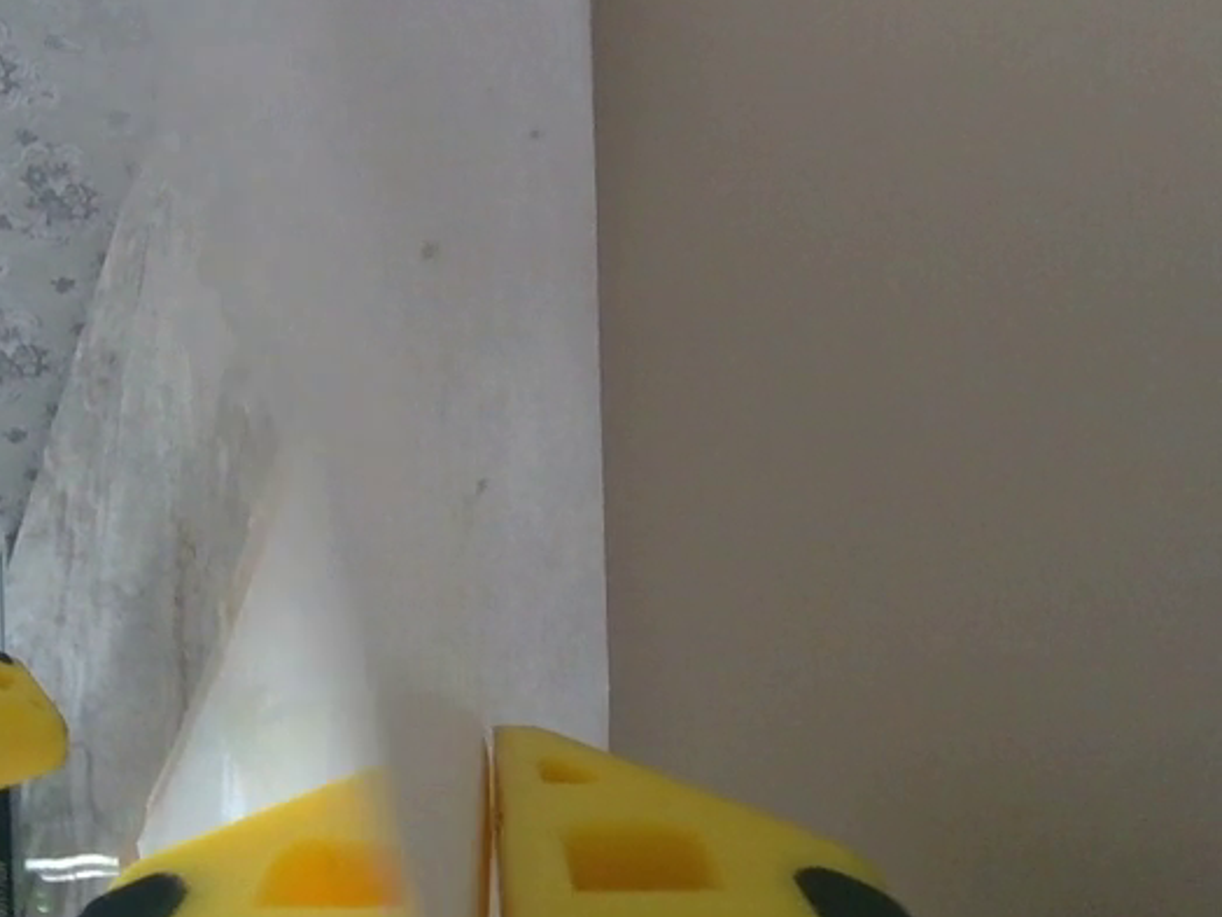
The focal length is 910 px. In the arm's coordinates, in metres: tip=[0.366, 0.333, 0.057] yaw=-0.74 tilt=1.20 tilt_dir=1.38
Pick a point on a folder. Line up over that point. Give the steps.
Folder: pixel (896, 337)
Where the gripper would land: (724, 792)
Gap right in the picture: about 0.036 m
Gap up in the picture: about 0.046 m
Picture right, in the arm's axes = (cos(yaw), sin(yaw)) = (cos(-0.74), sin(-0.74)) = (0.738, -0.674)
Picture up, in the arm's axes = (-sin(yaw), cos(yaw)) = (0.674, 0.738)
Move = gap right * picture right + gap up * picture up = 0.036 * (0.738, -0.674) + 0.046 * (0.674, 0.738) = (0.058, 0.010) m
New position = tip + move = (0.366, 0.333) + (0.058, 0.010) = (0.424, 0.343) m
Distance to move = sqrt(0.058^2 + 0.010^2) = 0.059 m
Lined up before moving (within 0.02 m)? 0.059 >= 0.02, so no
